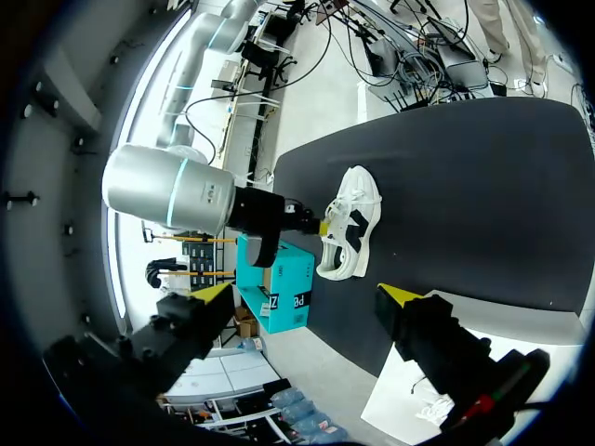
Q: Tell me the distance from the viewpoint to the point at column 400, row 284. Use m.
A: 0.385 meters
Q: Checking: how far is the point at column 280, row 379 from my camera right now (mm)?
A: 2223 millimeters
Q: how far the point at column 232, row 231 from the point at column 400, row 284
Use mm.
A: 3232 millimeters
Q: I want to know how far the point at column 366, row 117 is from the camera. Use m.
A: 1.359 meters
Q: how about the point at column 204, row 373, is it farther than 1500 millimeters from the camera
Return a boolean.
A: true
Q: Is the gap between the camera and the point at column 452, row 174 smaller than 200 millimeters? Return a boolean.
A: false
